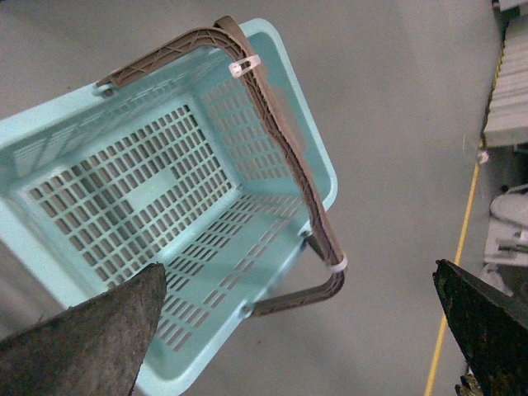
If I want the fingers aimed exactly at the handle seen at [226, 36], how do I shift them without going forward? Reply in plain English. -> Move 0.037 metres to the left and 0.052 metres up to align with the handle seen at [226, 36].
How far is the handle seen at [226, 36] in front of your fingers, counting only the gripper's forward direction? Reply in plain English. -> 0.189 metres.
